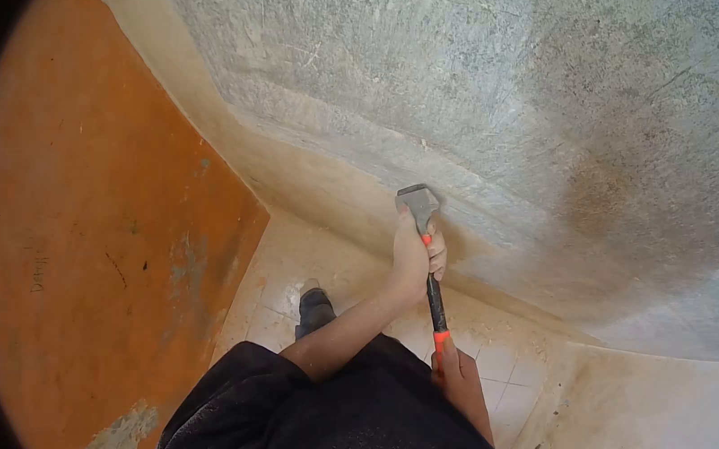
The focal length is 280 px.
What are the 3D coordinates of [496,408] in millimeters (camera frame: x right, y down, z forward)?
(894, 1249, 1389)

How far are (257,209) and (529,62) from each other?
122.2cm

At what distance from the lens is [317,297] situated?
1.326 meters

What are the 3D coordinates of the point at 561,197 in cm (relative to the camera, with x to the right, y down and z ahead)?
(19.9, -2.9, 21.9)

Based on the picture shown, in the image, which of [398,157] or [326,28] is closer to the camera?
[326,28]

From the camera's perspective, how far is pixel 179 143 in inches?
19.88

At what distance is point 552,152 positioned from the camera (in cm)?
17.5

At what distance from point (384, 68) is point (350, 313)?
289 millimetres

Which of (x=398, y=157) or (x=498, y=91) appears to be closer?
(x=498, y=91)

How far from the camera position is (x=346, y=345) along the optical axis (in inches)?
13.21

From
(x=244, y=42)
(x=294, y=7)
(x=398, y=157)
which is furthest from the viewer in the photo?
(x=398, y=157)

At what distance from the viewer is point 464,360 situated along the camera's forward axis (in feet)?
1.123

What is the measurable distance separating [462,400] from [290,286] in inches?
46.28

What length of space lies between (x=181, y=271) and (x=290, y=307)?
0.698m

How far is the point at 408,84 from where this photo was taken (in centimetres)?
19.5

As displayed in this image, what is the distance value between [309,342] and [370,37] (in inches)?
13.76

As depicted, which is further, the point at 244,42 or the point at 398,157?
the point at 398,157

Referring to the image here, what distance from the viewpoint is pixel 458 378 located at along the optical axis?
1.039ft

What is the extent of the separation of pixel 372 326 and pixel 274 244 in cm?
113.6

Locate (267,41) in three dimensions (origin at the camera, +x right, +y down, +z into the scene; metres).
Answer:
(-0.089, -0.167, 0.203)

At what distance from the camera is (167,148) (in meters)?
0.469

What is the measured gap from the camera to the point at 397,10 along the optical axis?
0.427 ft

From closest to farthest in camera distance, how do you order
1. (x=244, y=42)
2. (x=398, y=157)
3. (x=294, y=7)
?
(x=294, y=7) < (x=244, y=42) < (x=398, y=157)
